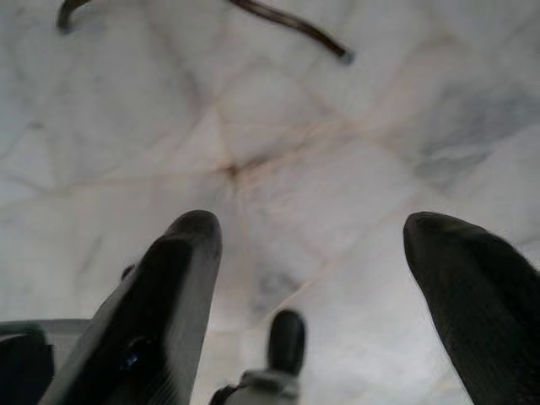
Query: Calculate the distance from the marble floor at 278,152 to the spot at 240,364. Reply in plain English.
Result: It's about 40.7 cm.
Query: How far is the spot at 419,192 from the spot at 317,391? Reply in plain English.
Result: Somewhere around 40.5 cm.
Query: Identify the one closer to the camera: the spot at 51,217 or the marble floor at 278,152. Reply in plain English.
Result: It looks like the marble floor at 278,152 is nearer.
Query: Distance, the spot at 137,59 to the spot at 51,217? Reply in plain English.
Result: Best guess: 42.1 cm.
